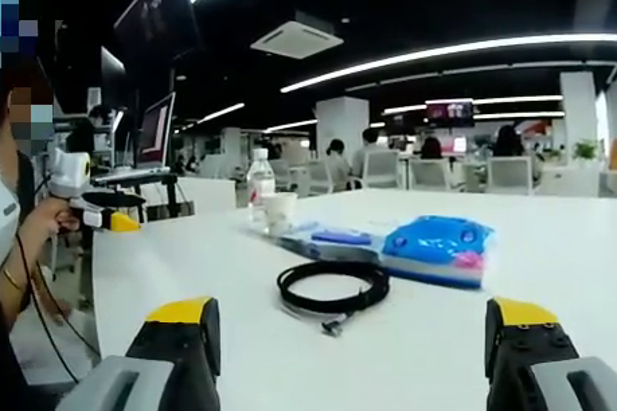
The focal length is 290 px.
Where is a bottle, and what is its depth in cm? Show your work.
Pixel: (260, 177)
Edge pixels: (261, 148), (261, 220)
Apparent size = 220 − 148 = 72 px
Physical size ≈ 15.8 cm
Distance = focal length × physical size ÷ apparent size = 290 × 15.8 ÷ 72 = 63.6 cm
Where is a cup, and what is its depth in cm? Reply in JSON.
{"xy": [277, 204], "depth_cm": 55.3}
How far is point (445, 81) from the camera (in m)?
4.85
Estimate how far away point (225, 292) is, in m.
0.31
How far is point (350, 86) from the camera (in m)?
5.27
